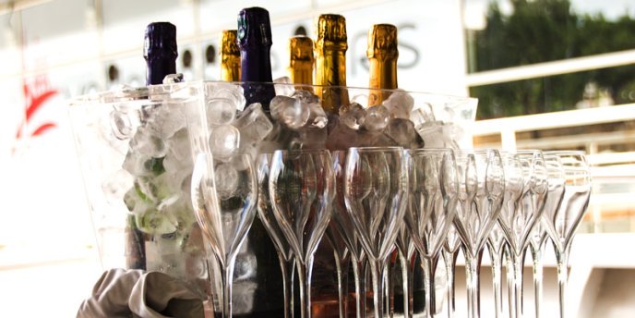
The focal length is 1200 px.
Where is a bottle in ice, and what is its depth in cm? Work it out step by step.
Position in the image: (153, 76)
Edge pixels: (131, 268), (162, 22)
Apparent size = sqrt((162 - 131)^2 + (268 - 22)^2) = 248 px
Physical size ≈ 27.6 cm
Depth = focal length * physical size / apparent size = 1200 * 27.6 / 248 = 133.5 cm
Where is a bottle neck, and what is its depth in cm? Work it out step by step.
Position in the image: (331, 78)
Edge pixels: (329, 50), (333, 113)
Apparent size = sqrt((333 - 329)^2 + (113 - 50)^2) = 63 px
Physical size ≈ 7.2 cm
Depth = focal length * physical size / apparent size = 1200 * 7.2 / 63 = 137.1 cm
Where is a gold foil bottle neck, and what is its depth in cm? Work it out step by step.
Position in the image: (382, 62)
Edge pixels: (378, 104), (384, 24)
Apparent size = sqrt((384 - 378)^2 + (104 - 24)^2) = 80 px
Physical size ≈ 9.5 cm
Depth = focal length * physical size / apparent size = 1200 * 9.5 / 80 = 142.5 cm
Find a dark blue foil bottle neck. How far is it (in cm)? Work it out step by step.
Position in the image: (256, 55)
Edge pixels: (252, 7), (265, 111)
Apparent size = sqrt((265 - 252)^2 + (111 - 7)^2) = 105 px
Physical size ≈ 11.2 cm
Depth = focal length * physical size / apparent size = 1200 * 11.2 / 105 = 128.0 cm
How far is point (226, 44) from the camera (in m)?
1.391
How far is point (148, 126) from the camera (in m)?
1.253
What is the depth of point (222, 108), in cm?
120.3
